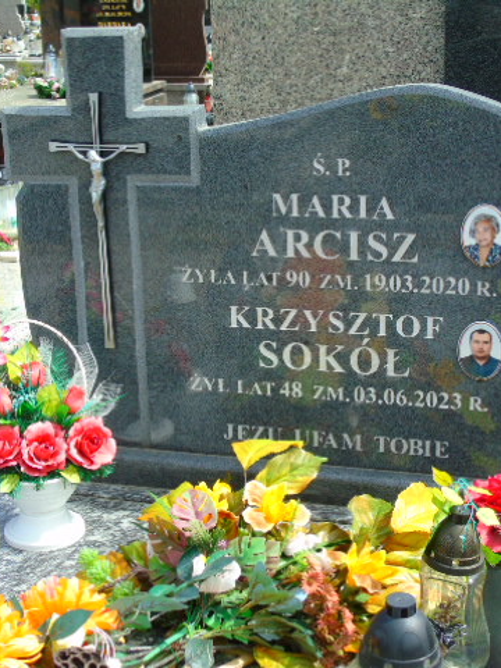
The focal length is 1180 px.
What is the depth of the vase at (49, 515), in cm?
206.7
